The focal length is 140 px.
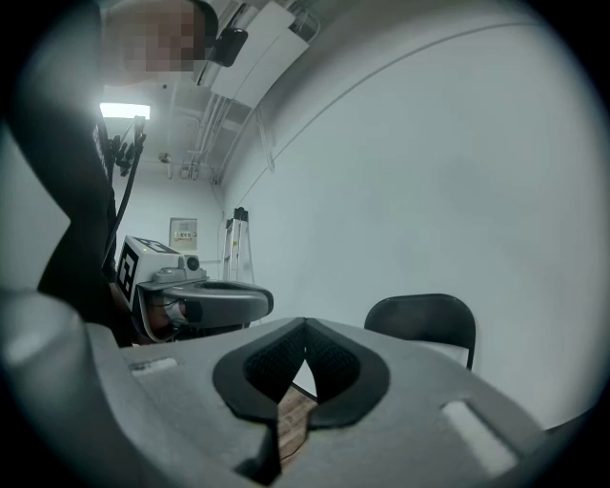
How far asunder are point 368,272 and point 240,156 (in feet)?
7.70

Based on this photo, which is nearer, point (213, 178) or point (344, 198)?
point (344, 198)

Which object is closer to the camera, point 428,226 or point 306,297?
point 428,226

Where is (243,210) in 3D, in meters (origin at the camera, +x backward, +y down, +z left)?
(-1.655, -0.439, 0.776)

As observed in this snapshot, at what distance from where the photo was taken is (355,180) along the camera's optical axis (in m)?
0.64

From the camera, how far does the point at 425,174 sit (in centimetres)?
41.3

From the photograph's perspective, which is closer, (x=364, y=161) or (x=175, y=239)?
(x=364, y=161)

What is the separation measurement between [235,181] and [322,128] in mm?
1749

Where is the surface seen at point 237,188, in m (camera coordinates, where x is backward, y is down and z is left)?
(-1.928, -0.854, 1.021)

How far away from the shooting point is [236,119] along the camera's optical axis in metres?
1.64

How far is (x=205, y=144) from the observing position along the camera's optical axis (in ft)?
6.41

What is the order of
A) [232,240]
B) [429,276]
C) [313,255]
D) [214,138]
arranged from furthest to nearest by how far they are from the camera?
[214,138] → [232,240] → [313,255] → [429,276]

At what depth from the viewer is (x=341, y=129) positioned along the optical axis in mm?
662

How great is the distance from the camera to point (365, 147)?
579 millimetres

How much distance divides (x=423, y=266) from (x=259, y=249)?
1322 millimetres

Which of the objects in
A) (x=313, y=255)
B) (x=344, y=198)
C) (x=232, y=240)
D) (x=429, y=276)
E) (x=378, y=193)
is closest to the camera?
(x=429, y=276)

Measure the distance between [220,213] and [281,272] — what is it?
2.49 m

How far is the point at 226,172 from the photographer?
245.6 cm

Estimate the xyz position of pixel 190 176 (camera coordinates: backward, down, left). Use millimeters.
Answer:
(-2465, -1515, 2553)

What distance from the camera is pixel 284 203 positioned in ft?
3.54

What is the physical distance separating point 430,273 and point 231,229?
6.344 feet

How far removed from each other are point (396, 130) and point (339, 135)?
12.62 inches

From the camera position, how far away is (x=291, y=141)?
3.336ft
